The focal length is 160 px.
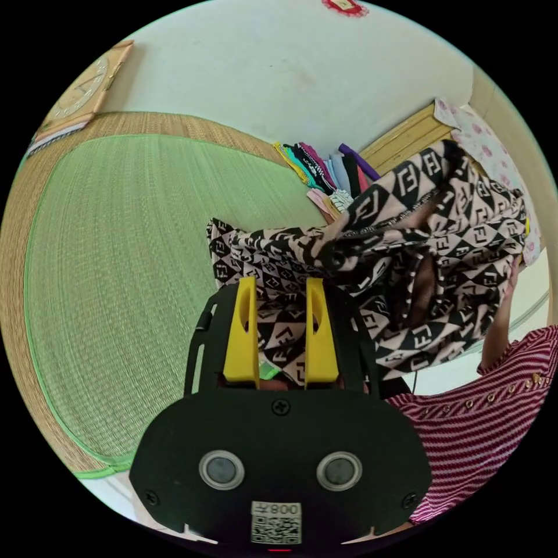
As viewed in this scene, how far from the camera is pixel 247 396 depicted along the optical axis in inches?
1.97

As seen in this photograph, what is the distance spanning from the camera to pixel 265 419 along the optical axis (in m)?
0.044

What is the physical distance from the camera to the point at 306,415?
4.5 cm

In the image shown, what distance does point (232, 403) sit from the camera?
0.156 feet

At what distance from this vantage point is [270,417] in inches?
1.74

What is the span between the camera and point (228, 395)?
50 millimetres

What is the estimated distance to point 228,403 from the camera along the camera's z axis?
0.047m
